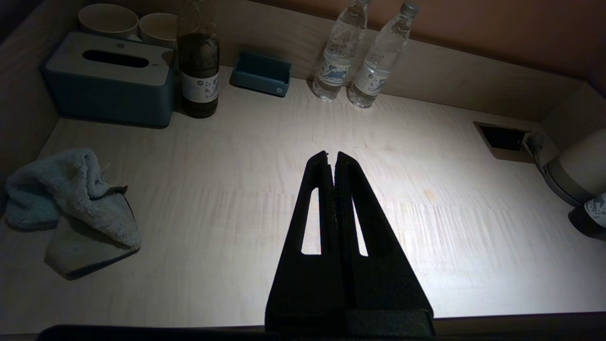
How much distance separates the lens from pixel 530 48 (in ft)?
2.406

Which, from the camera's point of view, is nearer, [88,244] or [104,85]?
[88,244]

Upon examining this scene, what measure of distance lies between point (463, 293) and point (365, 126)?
0.370 meters

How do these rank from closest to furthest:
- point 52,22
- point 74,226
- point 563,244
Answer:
point 74,226 < point 52,22 < point 563,244

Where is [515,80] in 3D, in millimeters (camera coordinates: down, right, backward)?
(-241, 538, -773)

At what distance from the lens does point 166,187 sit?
0.456 meters

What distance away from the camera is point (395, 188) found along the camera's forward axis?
586mm

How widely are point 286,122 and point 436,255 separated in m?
0.364

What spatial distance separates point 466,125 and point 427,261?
1.461ft

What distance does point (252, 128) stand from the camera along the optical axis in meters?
0.579

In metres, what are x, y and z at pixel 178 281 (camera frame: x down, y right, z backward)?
(0.133, -0.158, -0.384)

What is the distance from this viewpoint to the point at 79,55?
445 millimetres

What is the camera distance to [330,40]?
0.606 meters

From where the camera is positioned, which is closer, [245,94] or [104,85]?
[104,85]

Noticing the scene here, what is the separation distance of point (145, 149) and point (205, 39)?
0.196 m

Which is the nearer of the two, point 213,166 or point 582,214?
point 213,166

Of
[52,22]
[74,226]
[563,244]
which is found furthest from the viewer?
[563,244]

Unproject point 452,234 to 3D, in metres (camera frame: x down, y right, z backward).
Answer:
(0.108, 0.269, -0.555)

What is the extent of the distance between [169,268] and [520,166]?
799 millimetres

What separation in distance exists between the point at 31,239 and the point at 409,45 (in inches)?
28.71

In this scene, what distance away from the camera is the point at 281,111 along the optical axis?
2.068ft

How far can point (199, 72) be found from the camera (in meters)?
0.478

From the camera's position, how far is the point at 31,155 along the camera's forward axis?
0.420 metres
